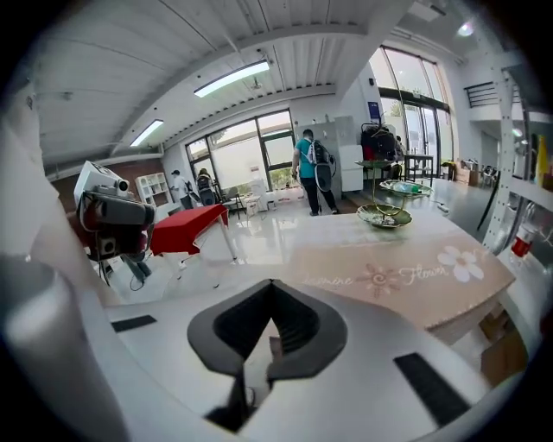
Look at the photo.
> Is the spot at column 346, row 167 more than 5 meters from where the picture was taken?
no
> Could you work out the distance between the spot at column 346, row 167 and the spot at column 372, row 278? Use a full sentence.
A straight line from the spot at column 346, row 167 to the spot at column 372, row 278 would be 2.93 meters long.
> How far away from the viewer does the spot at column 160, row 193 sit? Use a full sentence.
The photo places the spot at column 160, row 193 at a depth of 3.55 meters.
